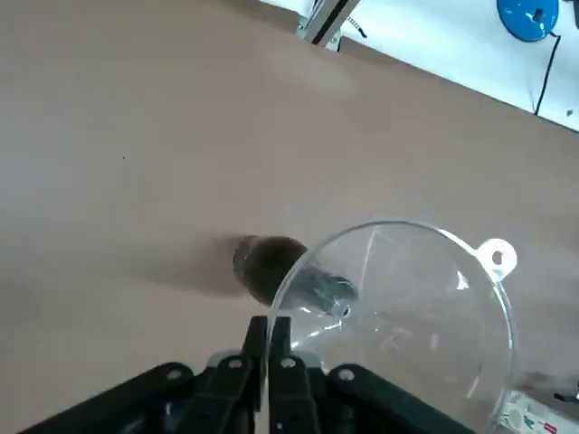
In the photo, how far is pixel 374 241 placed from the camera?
0.179 m

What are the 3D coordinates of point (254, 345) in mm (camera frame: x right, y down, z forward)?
(-13, 44, 124)

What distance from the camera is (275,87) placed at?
55.2cm

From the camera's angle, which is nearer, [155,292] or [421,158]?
[155,292]

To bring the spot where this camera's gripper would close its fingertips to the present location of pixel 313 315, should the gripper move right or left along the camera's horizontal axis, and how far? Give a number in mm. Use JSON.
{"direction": "right", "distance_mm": 19}

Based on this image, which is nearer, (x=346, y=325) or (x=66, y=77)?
(x=346, y=325)

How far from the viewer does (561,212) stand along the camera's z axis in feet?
2.341

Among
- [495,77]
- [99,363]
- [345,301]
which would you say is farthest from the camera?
[495,77]

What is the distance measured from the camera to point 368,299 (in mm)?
181

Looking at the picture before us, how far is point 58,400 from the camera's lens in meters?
0.452

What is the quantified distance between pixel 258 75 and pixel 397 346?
1.565 ft

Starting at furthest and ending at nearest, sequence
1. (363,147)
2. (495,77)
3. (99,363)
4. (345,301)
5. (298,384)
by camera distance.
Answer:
(495,77), (363,147), (99,363), (345,301), (298,384)

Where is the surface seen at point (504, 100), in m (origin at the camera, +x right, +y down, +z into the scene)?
(0.418, -0.238, 0.682)

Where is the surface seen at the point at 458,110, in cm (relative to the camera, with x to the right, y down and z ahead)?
(31.1, -20.8, 65.0)

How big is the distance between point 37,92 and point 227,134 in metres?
0.251

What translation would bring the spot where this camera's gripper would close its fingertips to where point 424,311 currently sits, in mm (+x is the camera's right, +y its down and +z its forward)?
(78, -4, 26)

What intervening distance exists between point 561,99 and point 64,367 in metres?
1.004

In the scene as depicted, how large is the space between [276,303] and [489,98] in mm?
709

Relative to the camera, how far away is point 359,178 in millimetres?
587

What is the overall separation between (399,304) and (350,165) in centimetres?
42.6

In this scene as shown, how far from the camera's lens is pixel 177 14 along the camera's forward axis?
1.682ft

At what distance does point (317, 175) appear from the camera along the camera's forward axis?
0.566 metres

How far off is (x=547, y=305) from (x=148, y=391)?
82.3cm

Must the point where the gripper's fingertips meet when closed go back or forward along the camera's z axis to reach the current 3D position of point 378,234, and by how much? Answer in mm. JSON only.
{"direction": "forward", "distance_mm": 23}

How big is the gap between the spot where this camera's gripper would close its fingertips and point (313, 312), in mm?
24

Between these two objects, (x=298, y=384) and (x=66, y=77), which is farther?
(x=66, y=77)

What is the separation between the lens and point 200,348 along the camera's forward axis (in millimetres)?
505
